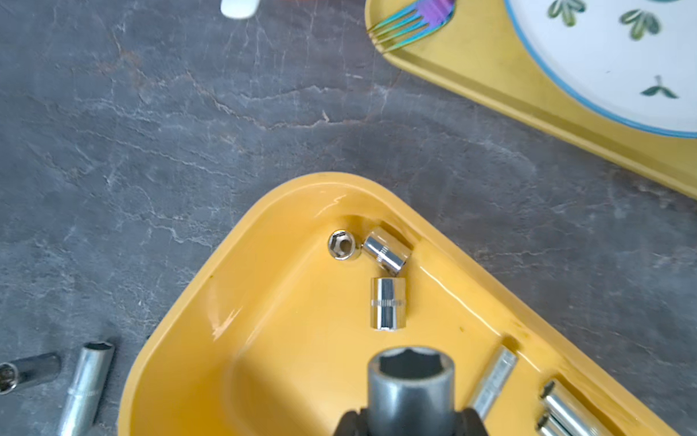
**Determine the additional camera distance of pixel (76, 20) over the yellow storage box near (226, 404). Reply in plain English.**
Subtracting the depth of the yellow storage box near (226, 404) from that of pixel (76, 20) gives 7.1 centimeters.

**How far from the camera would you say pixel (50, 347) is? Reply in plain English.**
Pixel (50, 347) sits 28.0 centimeters from the camera.

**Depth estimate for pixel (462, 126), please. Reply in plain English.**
Pixel (462, 126) is at a depth of 22.6 centimeters.

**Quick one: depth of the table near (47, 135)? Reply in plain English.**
The image puts the table near (47, 135) at a depth of 30.1 centimeters.

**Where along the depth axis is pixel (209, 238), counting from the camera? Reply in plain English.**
The distance from the camera to pixel (209, 238) is 26.0 centimeters.

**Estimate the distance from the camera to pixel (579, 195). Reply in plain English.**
The distance between the lens and pixel (579, 195) is 20.4 centimeters.

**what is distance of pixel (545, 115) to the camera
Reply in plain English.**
The camera sees pixel (545, 115) at a depth of 20.9 centimeters.

